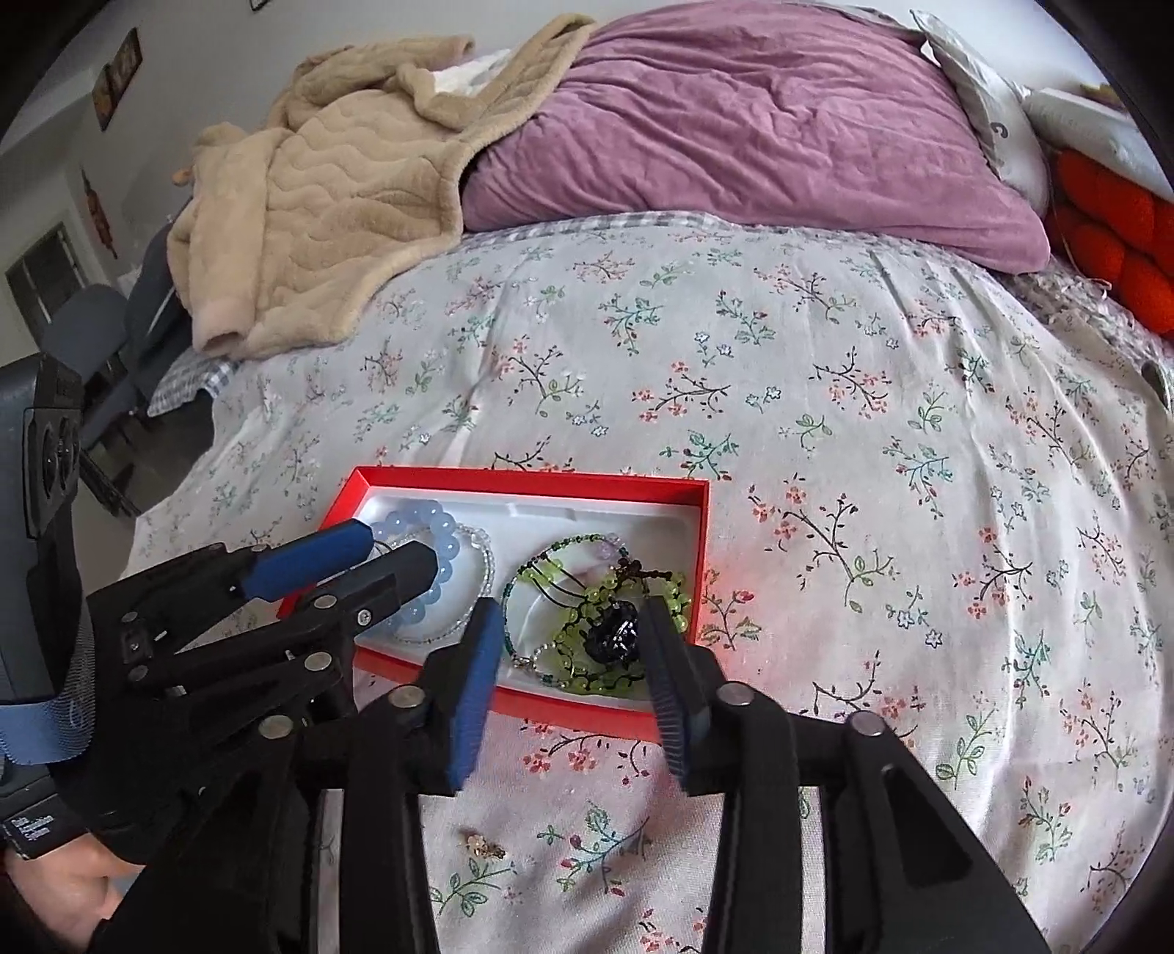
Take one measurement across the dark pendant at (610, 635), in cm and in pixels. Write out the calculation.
Actual size ≈ 2.2 cm
Endpoints: (610, 604), (611, 665)
Size in the image = sqrt((611 - 610)^2 + (665 - 604)^2) = 61 px
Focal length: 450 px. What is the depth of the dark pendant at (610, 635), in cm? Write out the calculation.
Distance from the camera = focal length * actual size / size in the image = 450 * 2.2 / 61 = 16.2 cm
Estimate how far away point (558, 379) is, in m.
0.303
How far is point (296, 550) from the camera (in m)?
0.139
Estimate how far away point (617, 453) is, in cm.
25.9
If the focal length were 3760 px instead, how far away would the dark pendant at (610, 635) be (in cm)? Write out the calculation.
Distance from the camera = focal length * actual size / size in the image = 3760 * 2.2 / 61 = 135.6 cm
